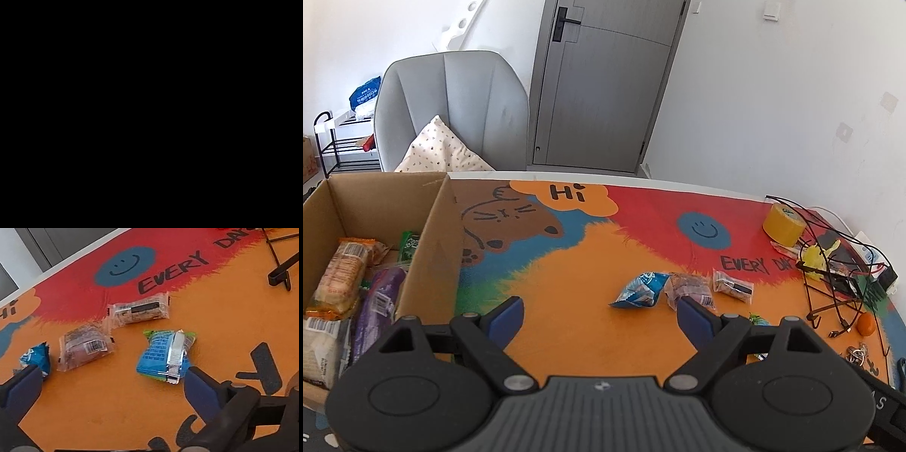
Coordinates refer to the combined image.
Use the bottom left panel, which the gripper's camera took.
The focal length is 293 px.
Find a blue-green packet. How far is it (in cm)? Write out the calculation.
Pixel: (162, 354)
Edge pixels: (159, 380), (173, 330)
Apparent size = √((173 - 159)² + (380 - 330)²) = 52 px
Physical size ≈ 4.1 cm
Depth = focal length × physical size / apparent size = 293 × 4.1 / 52 = 23.1 cm
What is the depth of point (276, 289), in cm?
24.8
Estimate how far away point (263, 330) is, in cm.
22.2
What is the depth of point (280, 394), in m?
0.174
